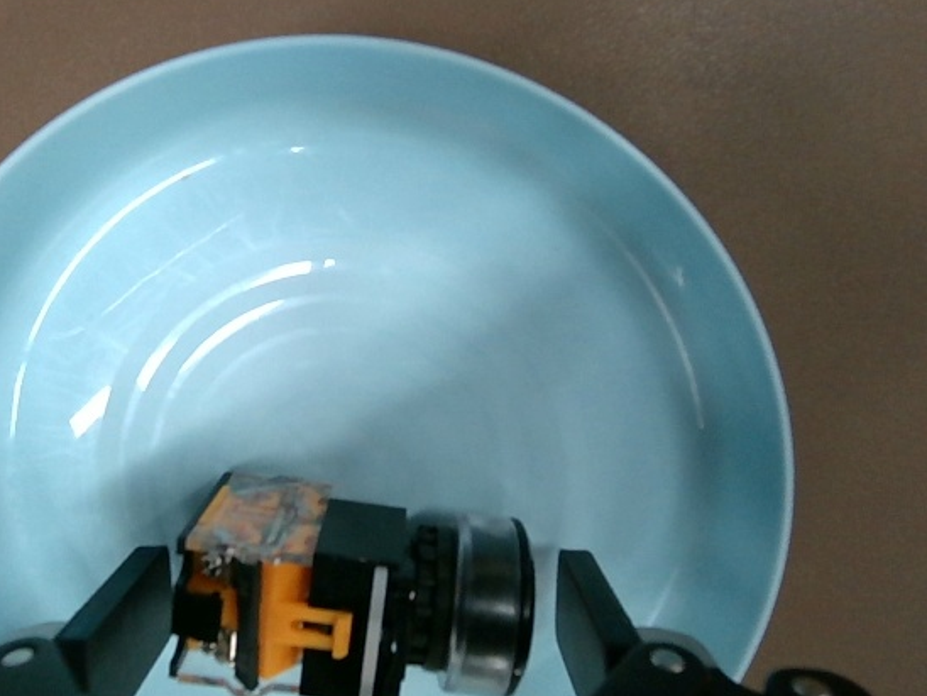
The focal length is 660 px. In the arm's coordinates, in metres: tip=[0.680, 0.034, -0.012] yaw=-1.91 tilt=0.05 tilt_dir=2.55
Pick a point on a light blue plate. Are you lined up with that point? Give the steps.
Light blue plate: pixel (359, 263)
Spot straight below the gripper: (363, 585)
Offset right in the picture ≈ 0.003 m
Offset up in the picture ≈ 0.081 m
Picture right, in the arm's axes = (cos(yaw), sin(yaw)) = (cos(-1.91), sin(-1.91)) = (-0.333, -0.943)
Picture up, in the arm's axes = (-sin(yaw), cos(yaw)) = (0.943, -0.333)
Move = offset right × picture right + offset up × picture up = 0.003 × (-0.333, -0.943) + 0.081 × (0.943, -0.333) = (0.075, -0.030) m
Goal = tip + move = (0.680, 0.034) + (0.075, -0.030) = (0.755, 0.004) m
Distance to move = √(0.075² + (-0.030)²) = 0.081 m
Lined up (within 0.02 m)? 0.081 ≥ 0.02, so no
